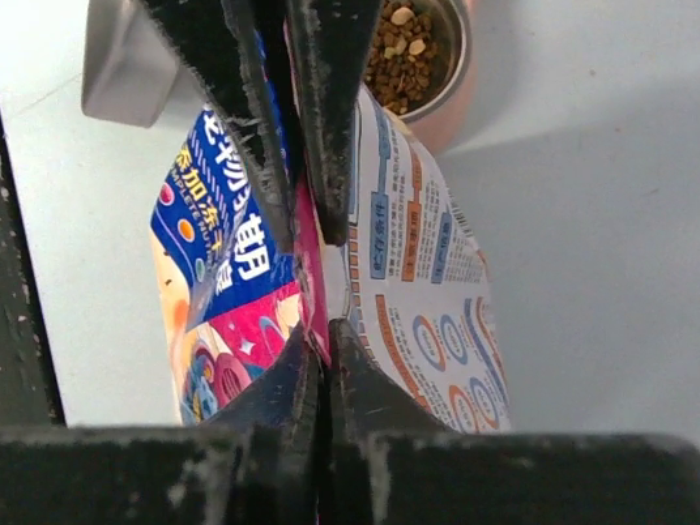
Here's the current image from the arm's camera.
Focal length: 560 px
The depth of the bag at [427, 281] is twenty-four centimetres.
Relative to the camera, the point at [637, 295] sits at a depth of forty-three centimetres.
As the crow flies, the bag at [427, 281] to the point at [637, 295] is twenty-six centimetres.
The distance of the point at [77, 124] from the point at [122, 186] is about six centimetres.
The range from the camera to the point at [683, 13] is forty-six centimetres.
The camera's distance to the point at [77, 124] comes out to forty-two centimetres.
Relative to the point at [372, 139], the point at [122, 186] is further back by twenty-one centimetres.
